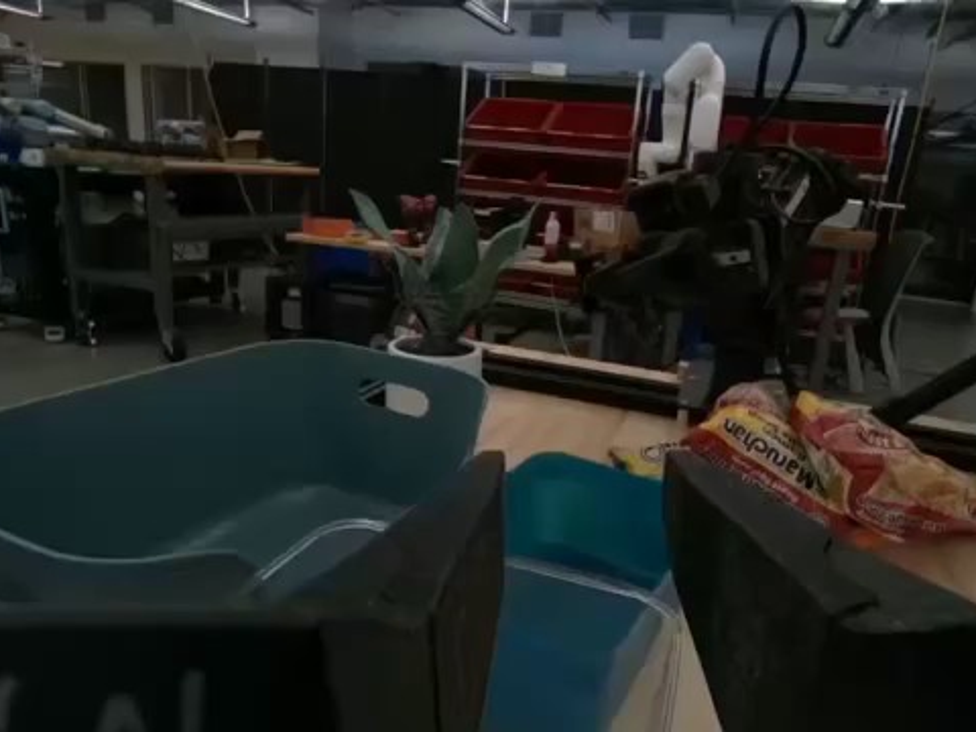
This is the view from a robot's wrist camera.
Distance, please: fingertips to the larger teal bin near <186, 484>. A rough figure will do.
Answer: 40cm.
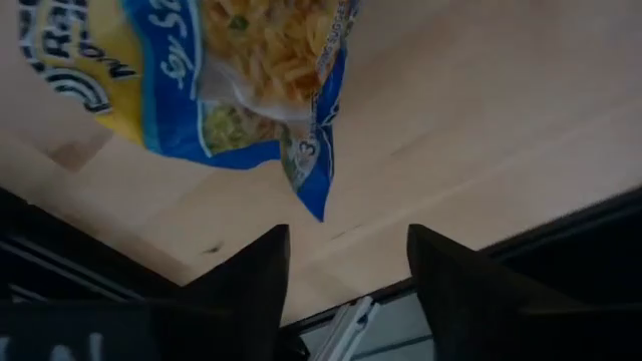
Distance, please: fingertips to the blue-and-yellow noodle packet. A rough figure will do.
Answer: 7cm.
